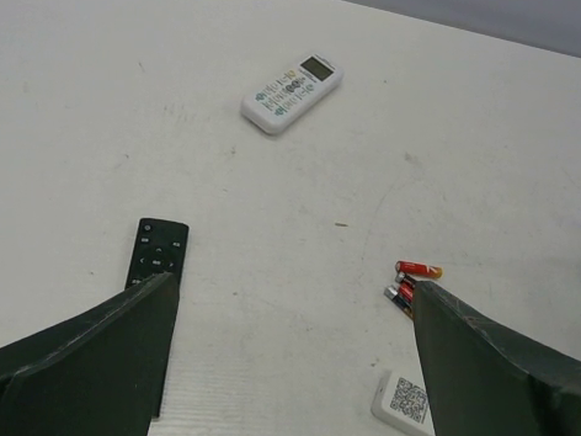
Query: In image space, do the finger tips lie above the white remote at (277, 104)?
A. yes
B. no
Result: B
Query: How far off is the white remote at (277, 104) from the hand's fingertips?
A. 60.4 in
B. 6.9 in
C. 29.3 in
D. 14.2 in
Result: D
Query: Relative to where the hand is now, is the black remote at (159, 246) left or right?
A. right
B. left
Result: B
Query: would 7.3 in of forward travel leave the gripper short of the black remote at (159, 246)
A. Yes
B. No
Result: B
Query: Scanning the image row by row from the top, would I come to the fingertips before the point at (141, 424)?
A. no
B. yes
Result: B
